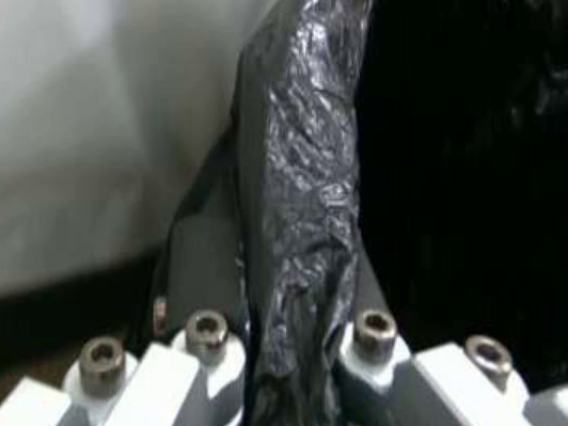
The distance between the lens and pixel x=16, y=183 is 13.2 centimetres.
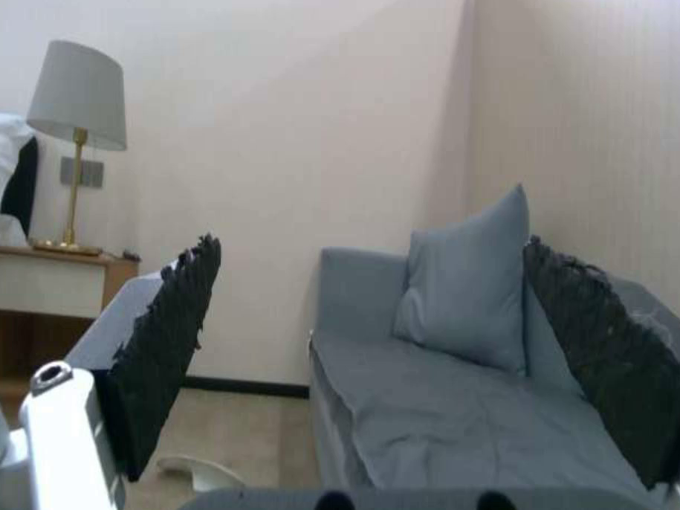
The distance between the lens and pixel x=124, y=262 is 146.3 centimetres.
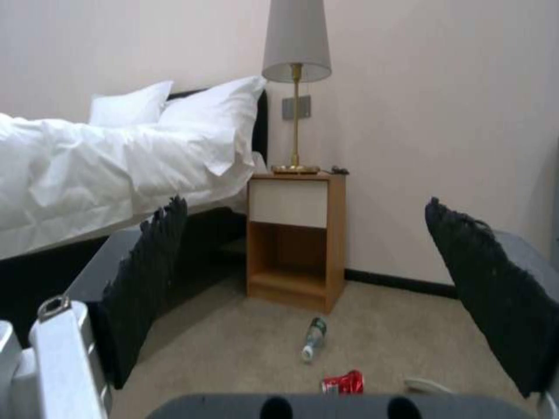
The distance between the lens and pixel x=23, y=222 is 58.0 centimetres.
